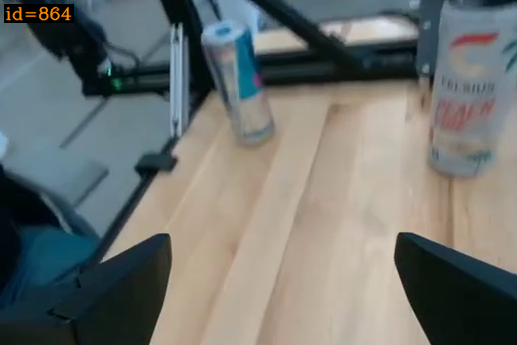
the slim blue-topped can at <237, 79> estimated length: 140 mm
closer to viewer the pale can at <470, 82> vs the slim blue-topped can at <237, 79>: the pale can
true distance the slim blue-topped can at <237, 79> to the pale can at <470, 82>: 214 mm
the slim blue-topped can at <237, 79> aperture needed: 48 mm
